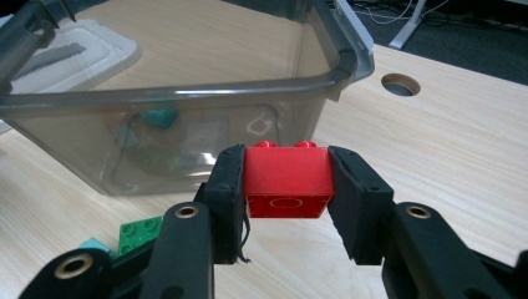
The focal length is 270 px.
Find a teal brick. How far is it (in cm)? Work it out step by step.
Location: (157, 118)
Edge pixels: (140, 118), (174, 118)
Span in the image = 174 − 140 = 34 px
Real span ≈ 2.1 cm
Distance = focal length × real span / span in the image = 270 × 2.1 / 34 = 16.7 cm
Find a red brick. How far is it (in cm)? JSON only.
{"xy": [287, 181], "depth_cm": 9.5}
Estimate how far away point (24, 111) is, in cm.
13.8
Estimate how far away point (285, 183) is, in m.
0.10
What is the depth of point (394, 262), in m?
0.07
